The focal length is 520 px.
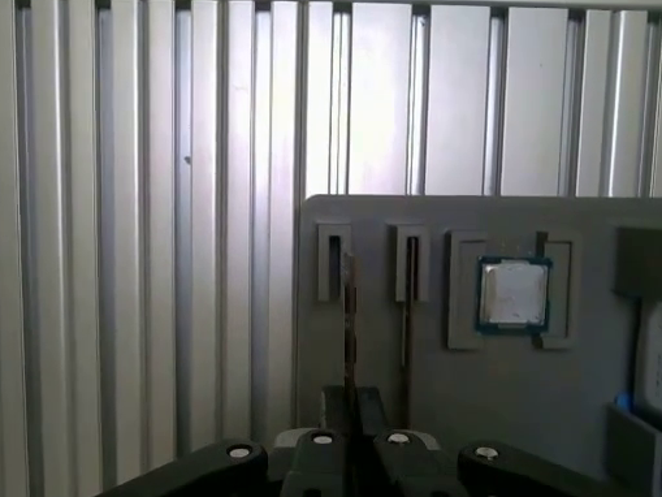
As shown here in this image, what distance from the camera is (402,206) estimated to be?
25.6 centimetres

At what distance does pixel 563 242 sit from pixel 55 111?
0.260 m

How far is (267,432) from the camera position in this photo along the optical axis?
10.57 inches

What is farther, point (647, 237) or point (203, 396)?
point (203, 396)

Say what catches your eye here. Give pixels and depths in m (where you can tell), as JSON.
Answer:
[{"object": "tray", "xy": [506, 400], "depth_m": 0.264}, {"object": "chip", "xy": [513, 297], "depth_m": 0.250}, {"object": "table", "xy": [91, 271], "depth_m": 0.260}, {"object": "ram", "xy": [349, 322]}]

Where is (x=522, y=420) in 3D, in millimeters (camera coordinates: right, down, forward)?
(99, 89, 265)

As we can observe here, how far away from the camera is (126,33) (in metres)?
0.253

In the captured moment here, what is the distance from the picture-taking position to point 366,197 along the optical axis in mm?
256

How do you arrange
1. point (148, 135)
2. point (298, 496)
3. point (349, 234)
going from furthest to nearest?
point (148, 135) > point (349, 234) > point (298, 496)

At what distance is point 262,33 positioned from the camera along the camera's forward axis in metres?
0.257

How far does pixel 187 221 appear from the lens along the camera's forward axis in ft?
0.858

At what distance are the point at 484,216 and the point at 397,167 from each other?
50mm

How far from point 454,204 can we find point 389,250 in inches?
1.55

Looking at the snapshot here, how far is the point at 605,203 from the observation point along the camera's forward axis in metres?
0.261

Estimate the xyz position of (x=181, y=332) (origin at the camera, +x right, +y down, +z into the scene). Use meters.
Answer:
(-0.078, 0.044, 0.265)

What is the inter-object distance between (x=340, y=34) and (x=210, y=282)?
141 millimetres

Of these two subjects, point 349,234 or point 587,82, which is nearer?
point 349,234

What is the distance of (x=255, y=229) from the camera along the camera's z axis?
263 mm
